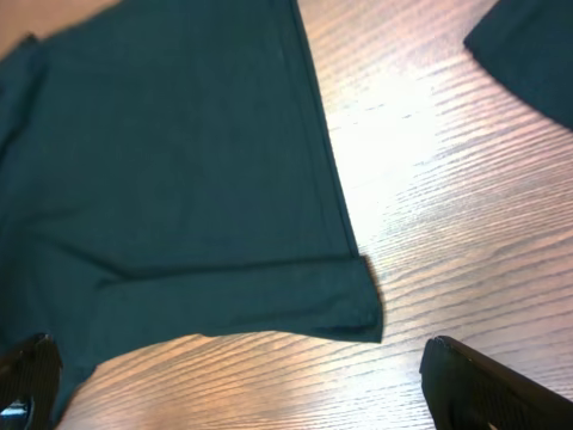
Q1. The black fabric at column 143, row 180 is to the right of the end effector, true?
A1. No.

Q2. How far ahead, along the approach direction, is the black fabric at column 143, row 180 from the gripper fingers? Tell me briefly.
A2. Close to 37.8 cm.

